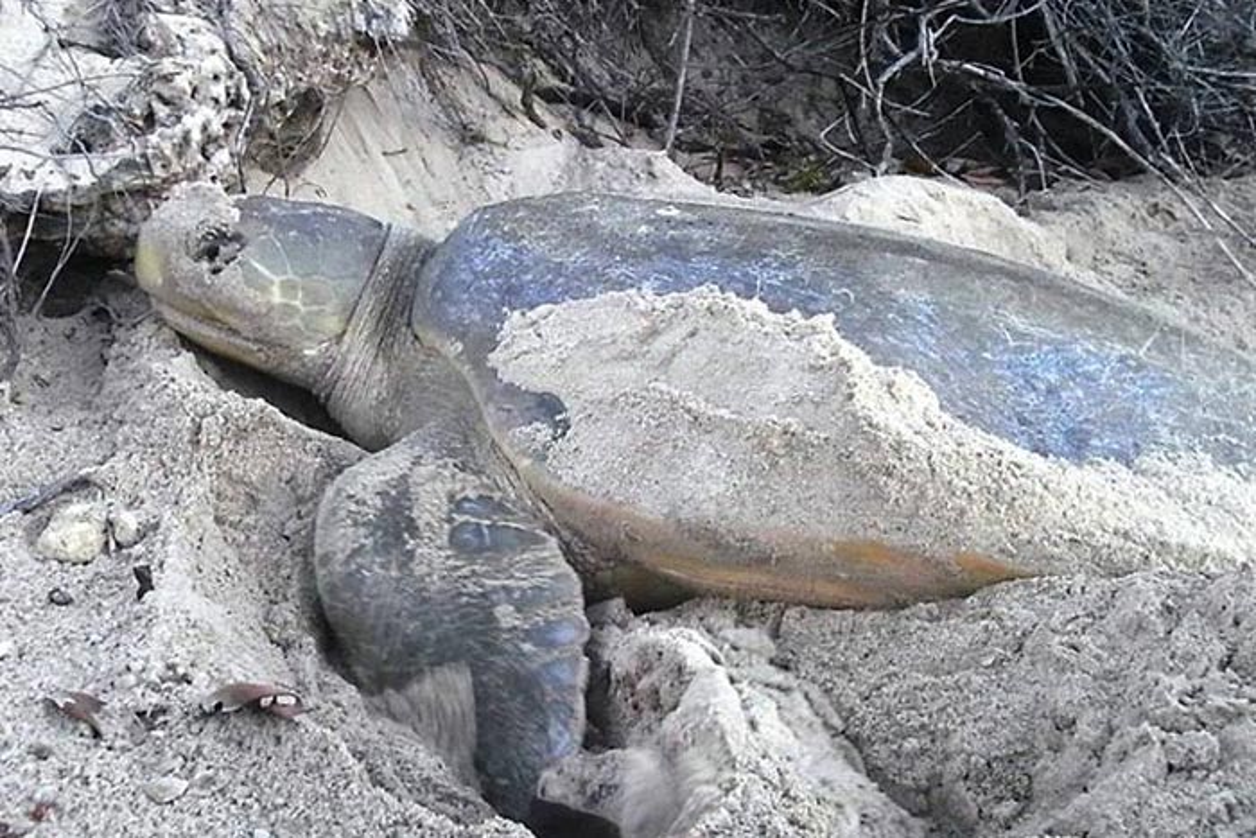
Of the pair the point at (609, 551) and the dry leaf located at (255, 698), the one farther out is the point at (609, 551).
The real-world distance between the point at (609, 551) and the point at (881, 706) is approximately one foot.
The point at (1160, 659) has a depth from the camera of five feet.
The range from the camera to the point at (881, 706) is six feet.
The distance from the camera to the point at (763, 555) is six feet.
